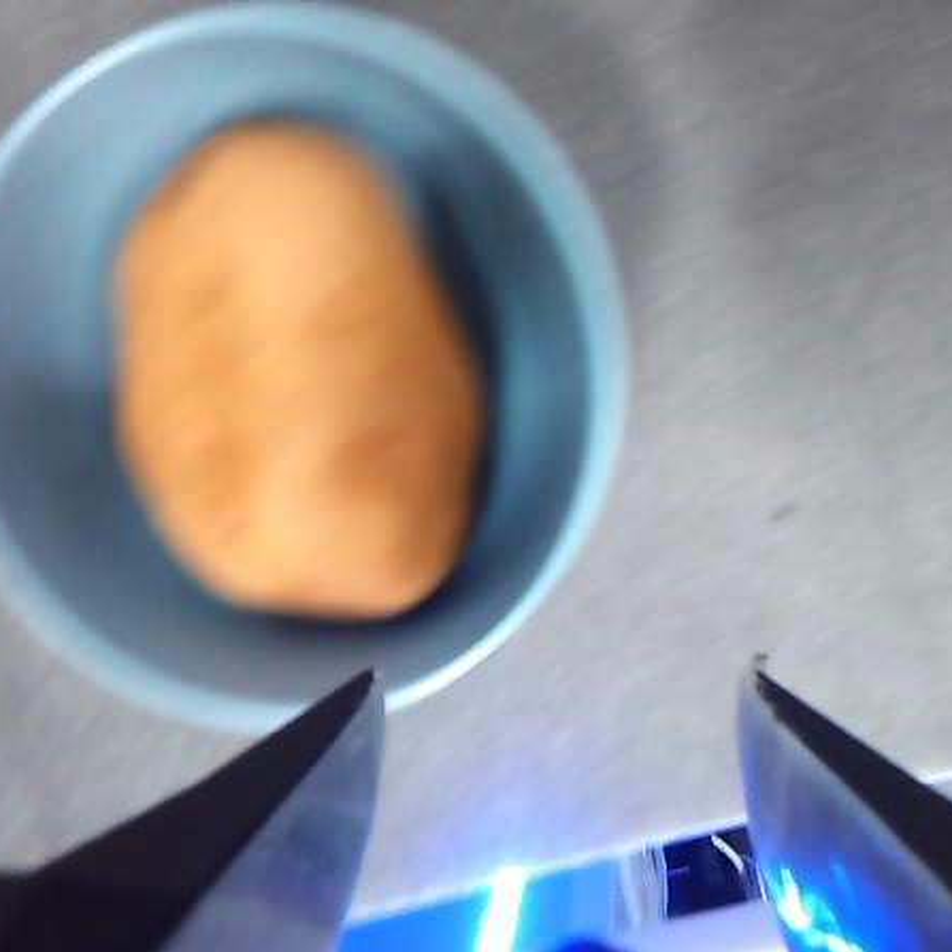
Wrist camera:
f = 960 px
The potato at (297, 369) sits 7.7 centimeters from the gripper's fingertips.
